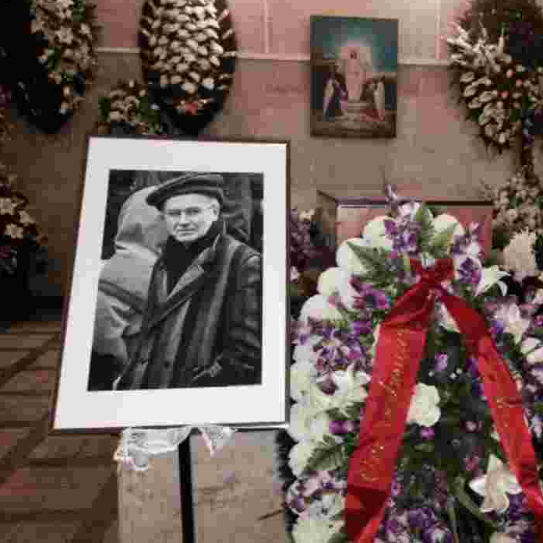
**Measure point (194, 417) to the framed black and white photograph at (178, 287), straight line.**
0.29 meters

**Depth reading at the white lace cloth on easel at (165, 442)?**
2.33 meters

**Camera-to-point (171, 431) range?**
2.33 meters

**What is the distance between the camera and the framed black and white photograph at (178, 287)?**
2.40 meters

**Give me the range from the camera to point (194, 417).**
2.35 meters

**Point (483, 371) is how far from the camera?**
2.18 meters

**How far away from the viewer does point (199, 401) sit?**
2.35 meters

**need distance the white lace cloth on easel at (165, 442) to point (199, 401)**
0.11 meters

